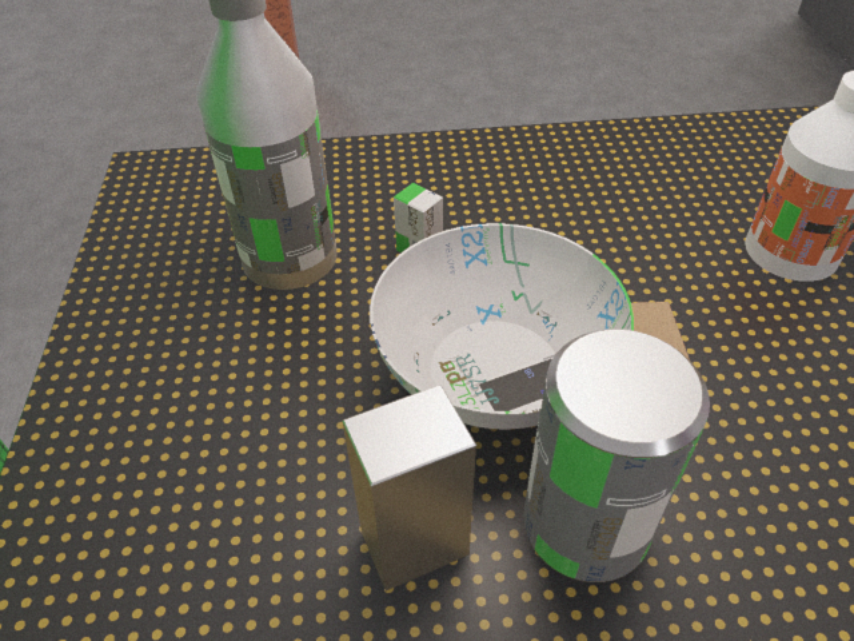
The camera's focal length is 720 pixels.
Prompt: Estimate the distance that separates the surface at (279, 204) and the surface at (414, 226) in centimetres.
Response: About 10cm

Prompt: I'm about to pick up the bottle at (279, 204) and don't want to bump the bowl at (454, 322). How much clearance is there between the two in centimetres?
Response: About 7cm

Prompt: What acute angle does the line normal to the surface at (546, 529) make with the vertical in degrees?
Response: About 90°

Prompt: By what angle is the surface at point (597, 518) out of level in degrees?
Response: About 90°

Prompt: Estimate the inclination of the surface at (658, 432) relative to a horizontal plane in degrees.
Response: About 0°

